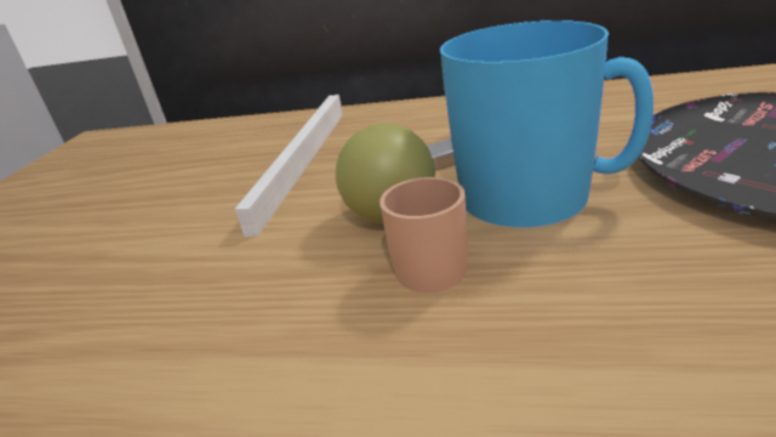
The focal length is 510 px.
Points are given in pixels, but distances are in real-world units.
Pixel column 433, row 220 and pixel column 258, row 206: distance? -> around 15.9 centimeters
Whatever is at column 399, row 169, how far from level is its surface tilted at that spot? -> around 63°
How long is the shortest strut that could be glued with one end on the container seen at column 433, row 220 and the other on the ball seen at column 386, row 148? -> around 1.5 centimeters
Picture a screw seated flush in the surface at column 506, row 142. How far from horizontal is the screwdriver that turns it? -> around 2°
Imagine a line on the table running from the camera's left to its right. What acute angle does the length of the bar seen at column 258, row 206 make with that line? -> around 80°
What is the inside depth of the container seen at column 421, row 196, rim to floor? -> around 4.6 centimeters
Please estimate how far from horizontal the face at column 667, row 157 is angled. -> around 1°
